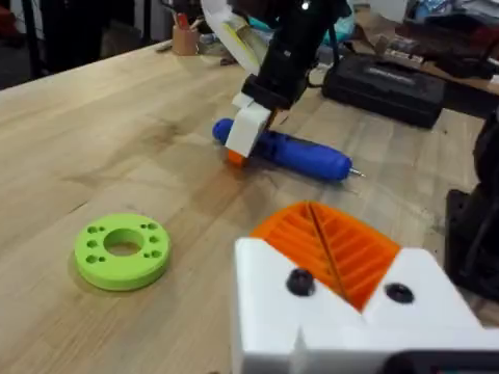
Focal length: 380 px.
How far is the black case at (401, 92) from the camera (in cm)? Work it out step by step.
True span ≈ 21.5 cm
Edge pixels: (329, 70), (442, 105)
Span in the image = √((442 − 329)² + (105 − 70)²) = 118 px
Depth = focal length × true span ÷ span in the image = 380 × 21.5 ÷ 118 = 69.2 cm
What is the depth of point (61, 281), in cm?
33.5
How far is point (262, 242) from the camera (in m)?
0.106
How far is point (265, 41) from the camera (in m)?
0.442
